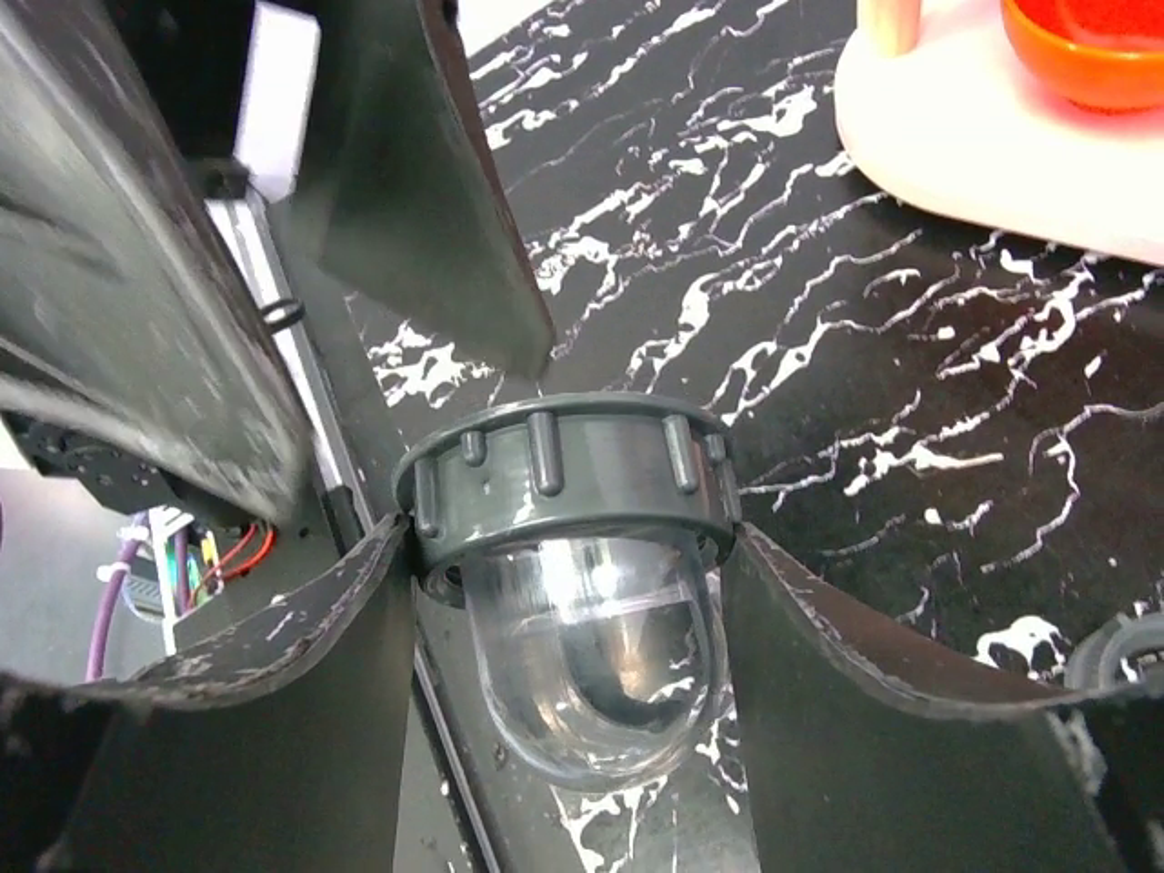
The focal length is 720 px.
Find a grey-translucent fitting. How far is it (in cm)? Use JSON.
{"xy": [568, 464], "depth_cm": 11.2}
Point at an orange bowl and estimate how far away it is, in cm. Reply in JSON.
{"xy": [1093, 50], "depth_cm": 26.8}
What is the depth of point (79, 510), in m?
0.465
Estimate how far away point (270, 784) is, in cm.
7.0
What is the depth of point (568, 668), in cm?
11.3
